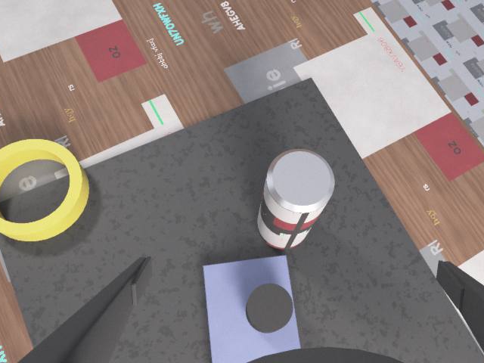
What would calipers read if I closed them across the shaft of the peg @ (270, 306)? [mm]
41

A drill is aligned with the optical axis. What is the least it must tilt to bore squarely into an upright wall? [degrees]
69

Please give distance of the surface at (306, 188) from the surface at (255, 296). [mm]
116

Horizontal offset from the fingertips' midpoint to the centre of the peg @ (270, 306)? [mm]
15

